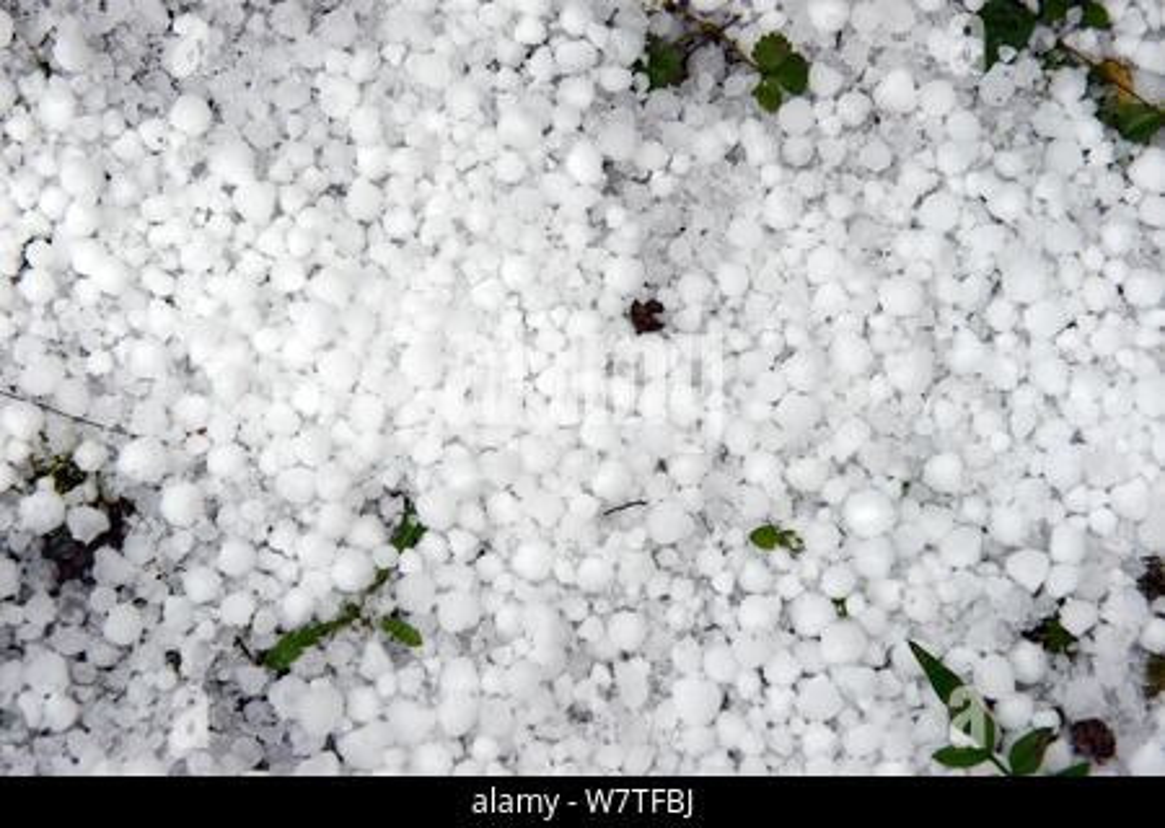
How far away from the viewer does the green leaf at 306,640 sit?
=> 17.9 in
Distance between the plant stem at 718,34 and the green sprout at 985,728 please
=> 7.6 in
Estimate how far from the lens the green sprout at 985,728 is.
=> 17.5 in
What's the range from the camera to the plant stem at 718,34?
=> 19.0 in
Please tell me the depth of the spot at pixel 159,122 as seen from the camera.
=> 18.4 in
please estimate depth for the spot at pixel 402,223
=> 18.4 in
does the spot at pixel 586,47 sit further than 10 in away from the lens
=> Yep
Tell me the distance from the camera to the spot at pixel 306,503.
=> 18.2 in
